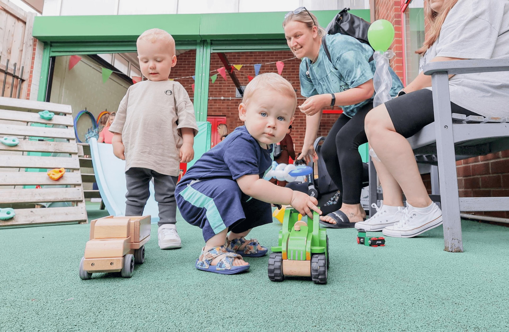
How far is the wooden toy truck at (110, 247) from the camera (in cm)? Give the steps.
Edge pixels: (80, 260), (144, 260)
Real size ≈ 18.5 cm
Size in the image = 144 − 80 = 64 px
Focal length ≈ 320 px
Distance from the camera = focal length × real size ÷ size in the image = 320 × 18.5 ÷ 64 = 92.5 cm
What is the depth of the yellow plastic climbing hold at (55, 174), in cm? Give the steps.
Edge pixels: (48, 176), (65, 170)
Real size ≈ 13.0 cm
Size in the image = √((65 − 48)² + (176 − 170)²) = 18 px
Distance from the camera = focal length × real size ÷ size in the image = 320 × 13.0 ÷ 18 = 231.1 cm
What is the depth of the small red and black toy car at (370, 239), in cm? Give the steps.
Edge pixels: (357, 235), (385, 242)
Real size ≈ 12.0 cm
Size in the image = √((385 − 357)² + (242 − 235)²) = 29 px
Distance from the camera = focal length × real size ÷ size in the image = 320 × 12.0 ÷ 29 = 132.4 cm
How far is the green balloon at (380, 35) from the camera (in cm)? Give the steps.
Edge pixels: (380, 19), (380, 51)
Real size ≈ 22.0 cm
Size in the image = 51 − 19 = 32 px
Distance from the camera = focal length × real size ÷ size in the image = 320 × 22.0 ÷ 32 = 220.0 cm
